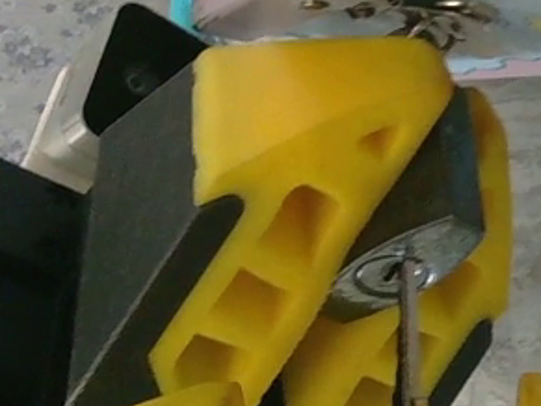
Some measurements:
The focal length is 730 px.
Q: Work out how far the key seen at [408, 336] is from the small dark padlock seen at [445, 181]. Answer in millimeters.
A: The key seen at [408, 336] and the small dark padlock seen at [445, 181] sit about 25 millimeters from each other.
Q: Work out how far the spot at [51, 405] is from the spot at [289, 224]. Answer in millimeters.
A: The spot at [51, 405] and the spot at [289, 224] sit about 53 millimeters from each other.
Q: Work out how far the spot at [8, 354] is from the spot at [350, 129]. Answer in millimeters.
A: The spot at [8, 354] and the spot at [350, 129] sit about 72 millimeters from each other.
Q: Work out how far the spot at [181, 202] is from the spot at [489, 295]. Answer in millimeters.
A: The spot at [181, 202] and the spot at [489, 295] sit about 55 millimeters from each other.
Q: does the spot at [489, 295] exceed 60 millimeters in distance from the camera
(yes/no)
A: Yes.
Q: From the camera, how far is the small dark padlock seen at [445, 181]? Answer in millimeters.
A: The scene depth at the small dark padlock seen at [445, 181] is 97 millimeters.
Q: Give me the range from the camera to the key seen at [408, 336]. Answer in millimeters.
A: The key seen at [408, 336] lies at roughly 107 millimeters from the camera.
